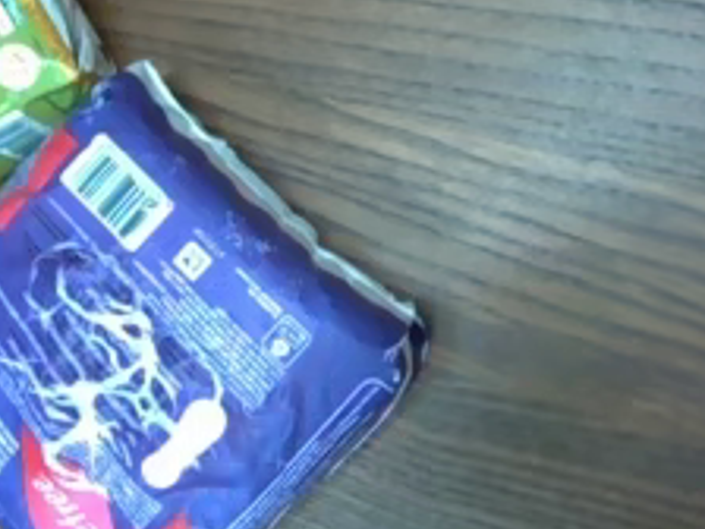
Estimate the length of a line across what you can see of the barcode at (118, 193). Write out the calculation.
Real size ~ 3.0 cm
Opposite edges: (78, 154), (152, 227)
Apparent size = sqrt((152 - 78)**2 + (227 - 154)**2) = 104 px
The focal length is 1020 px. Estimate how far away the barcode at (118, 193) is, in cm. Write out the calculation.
Depth = focal length * real size / apparent size = 1020 * 3.0 / 104 = 29.4 cm
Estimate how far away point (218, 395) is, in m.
0.28
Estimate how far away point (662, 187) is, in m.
0.30
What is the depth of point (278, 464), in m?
0.27
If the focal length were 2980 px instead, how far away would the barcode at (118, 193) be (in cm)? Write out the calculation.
Depth = focal length * real size / apparent size = 2980 * 3.0 / 104 = 86.0 cm
